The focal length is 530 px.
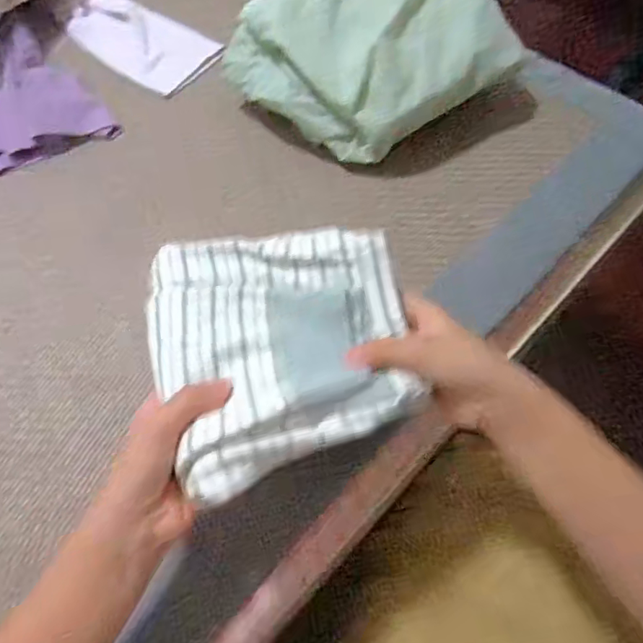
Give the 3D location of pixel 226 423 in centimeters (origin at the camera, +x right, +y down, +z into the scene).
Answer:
(-5.1, 5.2, 27.8)

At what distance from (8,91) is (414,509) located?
1.976 ft

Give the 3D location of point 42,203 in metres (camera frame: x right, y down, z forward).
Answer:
(-0.283, -0.119, 0.504)

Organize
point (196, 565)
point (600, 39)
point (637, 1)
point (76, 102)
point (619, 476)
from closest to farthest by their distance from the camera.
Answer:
point (619, 476)
point (196, 565)
point (76, 102)
point (637, 1)
point (600, 39)

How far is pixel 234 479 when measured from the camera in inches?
10.80

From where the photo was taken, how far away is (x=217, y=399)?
29.4 cm

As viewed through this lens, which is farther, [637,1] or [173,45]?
[637,1]

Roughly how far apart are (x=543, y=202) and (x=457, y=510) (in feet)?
0.927

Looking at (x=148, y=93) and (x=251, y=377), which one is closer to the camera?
(x=251, y=377)

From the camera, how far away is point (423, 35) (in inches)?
18.12

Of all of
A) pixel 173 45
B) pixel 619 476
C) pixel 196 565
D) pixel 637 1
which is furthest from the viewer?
pixel 637 1

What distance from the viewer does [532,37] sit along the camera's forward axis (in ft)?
4.738

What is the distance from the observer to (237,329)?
317mm

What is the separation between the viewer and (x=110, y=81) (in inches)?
22.30

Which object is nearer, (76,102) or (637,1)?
(76,102)

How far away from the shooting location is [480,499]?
46.0 cm

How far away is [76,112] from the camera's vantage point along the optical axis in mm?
549

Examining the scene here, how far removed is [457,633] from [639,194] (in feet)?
1.381

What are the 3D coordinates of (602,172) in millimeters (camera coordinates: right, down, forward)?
(268, -144, 509)

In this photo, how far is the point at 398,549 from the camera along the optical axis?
458 millimetres

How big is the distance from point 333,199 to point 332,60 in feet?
0.411

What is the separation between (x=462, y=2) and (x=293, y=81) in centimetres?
17.4

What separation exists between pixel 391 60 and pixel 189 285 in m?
0.279
